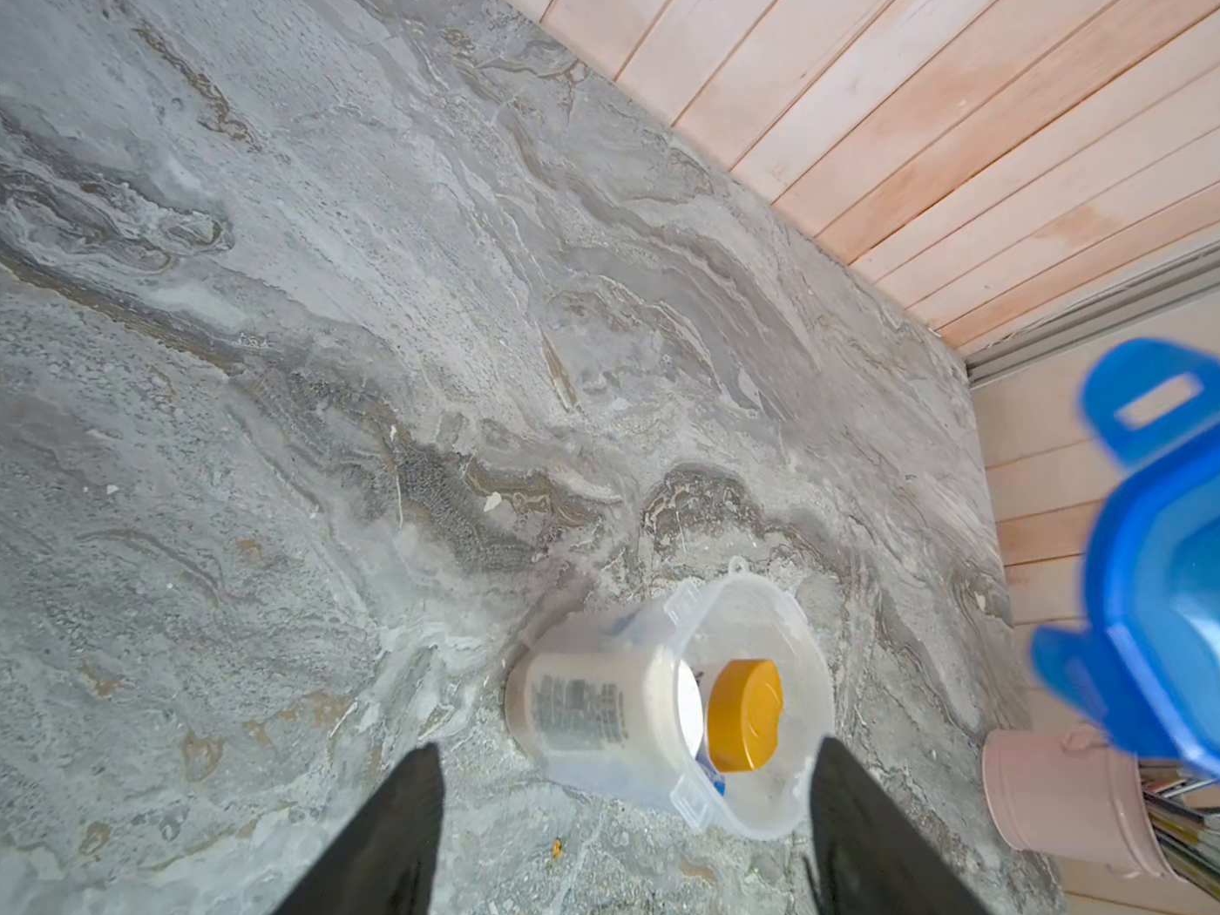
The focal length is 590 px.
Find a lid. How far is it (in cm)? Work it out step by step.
Position in the image: (747, 696)
Edges: (706, 715), (780, 715)
Span in the image = 780 - 706 = 74 px
Actual span ≈ 2.7 cm
Distance from the camera = focal length · actual span / span in the image = 590 · 2.7 / 74 = 21.5 cm
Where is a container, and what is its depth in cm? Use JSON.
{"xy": [1067, 805], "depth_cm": 45.4}
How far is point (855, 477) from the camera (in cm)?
52.7
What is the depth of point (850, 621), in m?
0.46
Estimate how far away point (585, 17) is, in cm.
48.1
